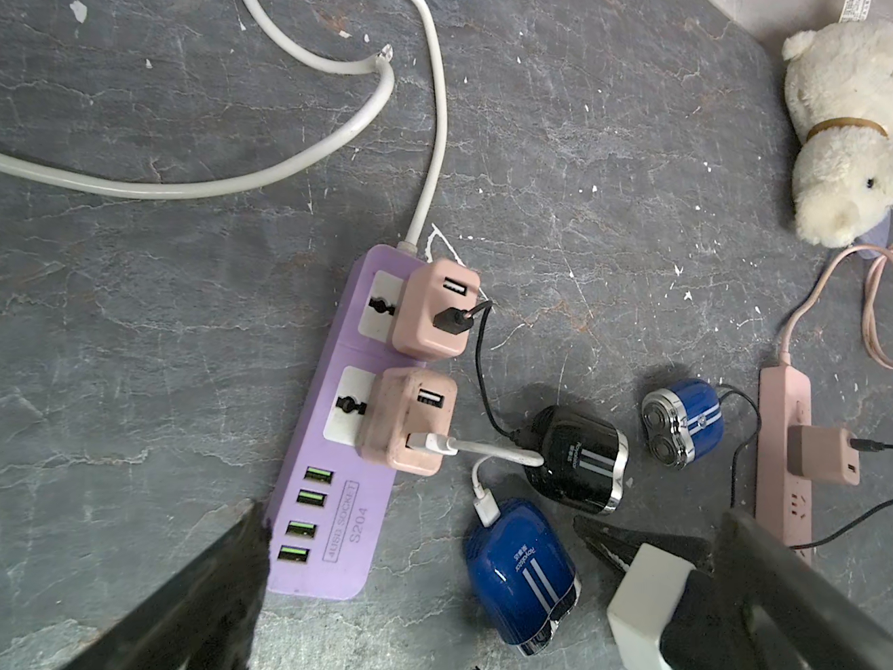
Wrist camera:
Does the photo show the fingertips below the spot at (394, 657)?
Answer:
no
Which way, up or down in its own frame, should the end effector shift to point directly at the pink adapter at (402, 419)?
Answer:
down
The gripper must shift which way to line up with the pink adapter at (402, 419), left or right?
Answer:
left
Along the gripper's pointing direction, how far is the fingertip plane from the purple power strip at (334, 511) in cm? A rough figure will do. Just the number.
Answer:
8
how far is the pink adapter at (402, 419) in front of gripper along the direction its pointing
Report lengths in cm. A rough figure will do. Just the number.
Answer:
8
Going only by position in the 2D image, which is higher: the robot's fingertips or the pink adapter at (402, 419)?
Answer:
the pink adapter at (402, 419)
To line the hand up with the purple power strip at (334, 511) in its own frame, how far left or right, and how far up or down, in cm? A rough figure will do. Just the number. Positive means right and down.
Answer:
-7, 9
